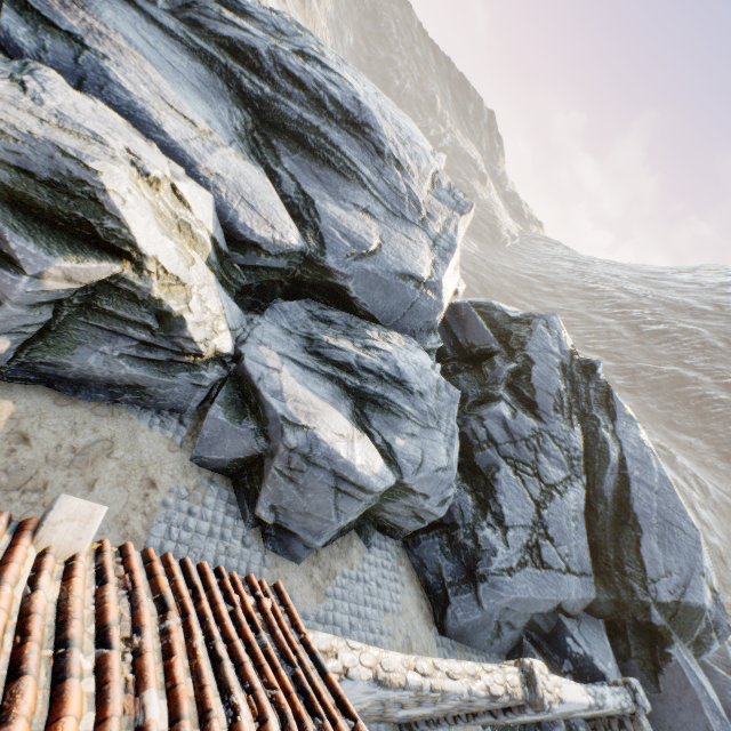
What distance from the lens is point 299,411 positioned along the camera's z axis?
768 centimetres

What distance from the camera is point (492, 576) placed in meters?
10.0

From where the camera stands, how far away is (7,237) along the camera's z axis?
4504 millimetres

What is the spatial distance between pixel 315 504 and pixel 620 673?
12022 mm

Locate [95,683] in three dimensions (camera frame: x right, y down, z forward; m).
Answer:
(-1.47, 1.73, 1.98)

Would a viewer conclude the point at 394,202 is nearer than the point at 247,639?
No

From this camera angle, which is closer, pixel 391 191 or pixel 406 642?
pixel 406 642

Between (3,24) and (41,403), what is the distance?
7.16 meters

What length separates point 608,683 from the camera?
1007cm

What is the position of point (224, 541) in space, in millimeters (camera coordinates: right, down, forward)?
(-2718, 3400, 7043)

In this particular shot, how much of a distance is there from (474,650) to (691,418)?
73898 millimetres

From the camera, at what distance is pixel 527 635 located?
38.0ft

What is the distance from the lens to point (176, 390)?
746 centimetres

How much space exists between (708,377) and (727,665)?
69.9 meters

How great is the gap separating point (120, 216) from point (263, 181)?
5348 millimetres

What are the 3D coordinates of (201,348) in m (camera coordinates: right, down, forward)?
(-3.22, -0.33, 7.19)

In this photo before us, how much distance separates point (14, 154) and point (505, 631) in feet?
48.5

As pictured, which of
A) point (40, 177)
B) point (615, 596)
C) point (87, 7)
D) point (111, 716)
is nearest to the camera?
point (111, 716)

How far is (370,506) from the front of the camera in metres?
9.09

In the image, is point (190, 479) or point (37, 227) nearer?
point (37, 227)

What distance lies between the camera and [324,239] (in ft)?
33.1

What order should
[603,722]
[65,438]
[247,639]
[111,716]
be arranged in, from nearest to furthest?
[111,716]
[247,639]
[65,438]
[603,722]

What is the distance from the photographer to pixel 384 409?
31.6ft
